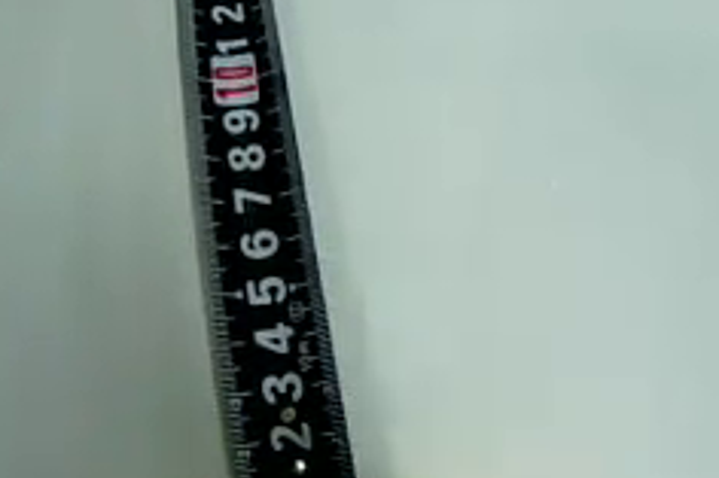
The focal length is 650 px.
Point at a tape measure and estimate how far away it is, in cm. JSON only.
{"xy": [278, 382], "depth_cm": 11.7}
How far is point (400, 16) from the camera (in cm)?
16.4
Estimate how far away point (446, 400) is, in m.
0.13
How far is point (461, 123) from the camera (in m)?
0.15
